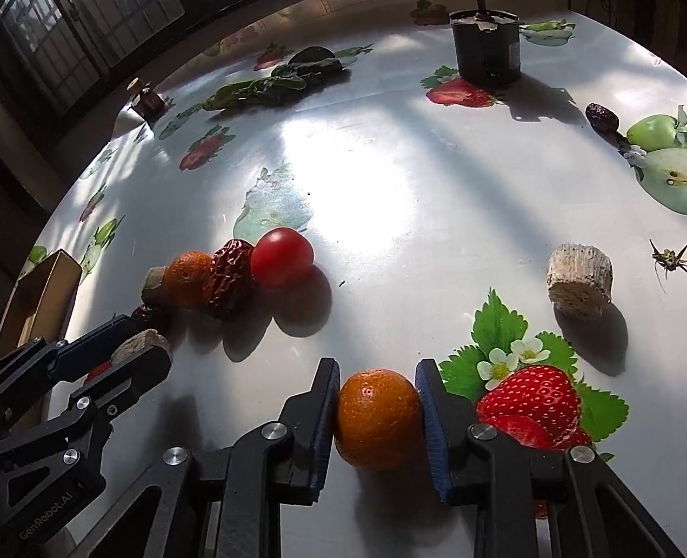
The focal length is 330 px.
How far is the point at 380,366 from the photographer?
136mm

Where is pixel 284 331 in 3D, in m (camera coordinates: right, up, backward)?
(-0.030, -0.026, -0.162)

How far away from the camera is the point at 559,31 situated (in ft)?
0.813

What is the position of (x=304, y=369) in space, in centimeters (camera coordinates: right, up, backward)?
(-1.8, -4.1, -14.7)

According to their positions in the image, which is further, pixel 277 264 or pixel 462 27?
pixel 462 27

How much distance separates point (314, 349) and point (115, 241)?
28.0cm

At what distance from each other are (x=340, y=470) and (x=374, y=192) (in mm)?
150

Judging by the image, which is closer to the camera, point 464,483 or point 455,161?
point 464,483

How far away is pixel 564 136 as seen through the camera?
171 millimetres

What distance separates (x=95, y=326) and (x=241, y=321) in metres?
0.171

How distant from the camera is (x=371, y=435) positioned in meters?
0.090

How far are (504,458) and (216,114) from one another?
459 millimetres

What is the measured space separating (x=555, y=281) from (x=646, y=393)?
0.065 metres

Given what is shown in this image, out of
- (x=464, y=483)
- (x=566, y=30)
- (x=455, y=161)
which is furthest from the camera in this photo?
(x=566, y=30)

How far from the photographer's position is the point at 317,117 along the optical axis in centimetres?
27.3

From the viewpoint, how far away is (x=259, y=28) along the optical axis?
45.8 centimetres

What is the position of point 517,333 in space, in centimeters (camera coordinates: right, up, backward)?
(7.1, -2.3, -12.2)

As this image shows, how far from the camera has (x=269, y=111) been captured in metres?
0.316

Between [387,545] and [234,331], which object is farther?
[234,331]

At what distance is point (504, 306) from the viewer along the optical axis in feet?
0.426

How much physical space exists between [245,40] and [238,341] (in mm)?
579

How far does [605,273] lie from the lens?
3.79 inches

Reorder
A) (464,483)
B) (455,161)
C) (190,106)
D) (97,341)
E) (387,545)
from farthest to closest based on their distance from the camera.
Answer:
1. (190,106)
2. (455,161)
3. (97,341)
4. (387,545)
5. (464,483)
